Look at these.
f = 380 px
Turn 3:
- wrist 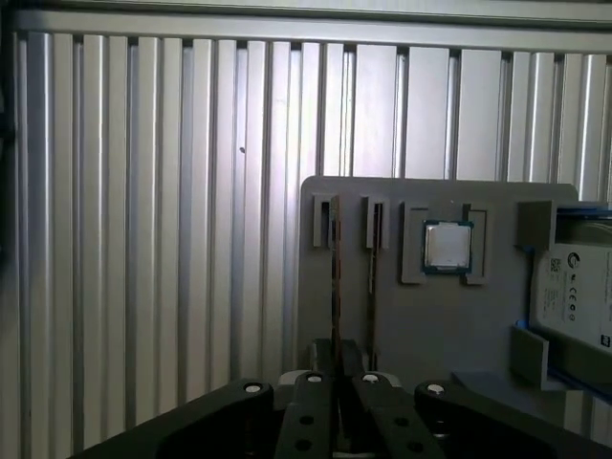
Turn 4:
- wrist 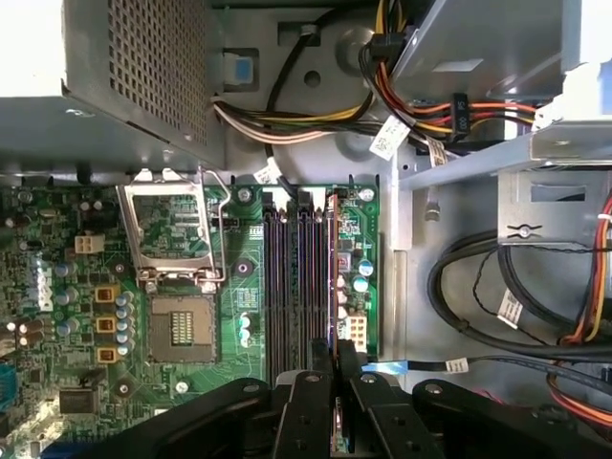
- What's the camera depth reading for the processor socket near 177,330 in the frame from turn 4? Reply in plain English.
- 22.7 cm from the camera.
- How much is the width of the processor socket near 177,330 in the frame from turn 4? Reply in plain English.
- roughly 3.9 cm
